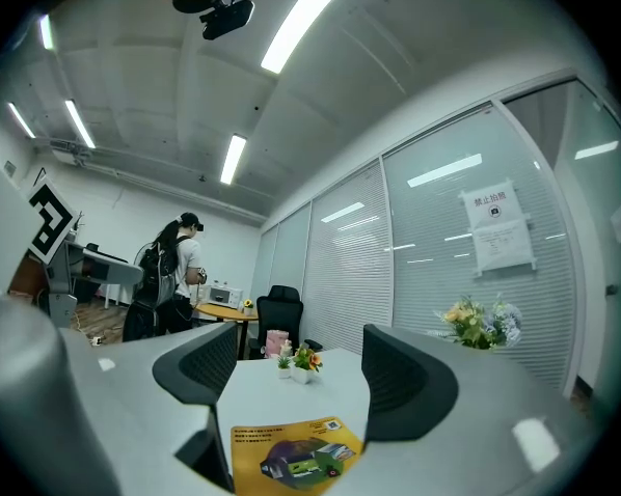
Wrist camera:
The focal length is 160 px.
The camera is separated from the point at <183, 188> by 2.9 metres.
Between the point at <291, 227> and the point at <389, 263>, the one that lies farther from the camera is the point at <291, 227>.
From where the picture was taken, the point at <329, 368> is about 0.6 metres away.
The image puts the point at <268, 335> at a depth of 1.3 metres.
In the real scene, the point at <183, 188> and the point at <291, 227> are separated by 2.9 metres, point to point.
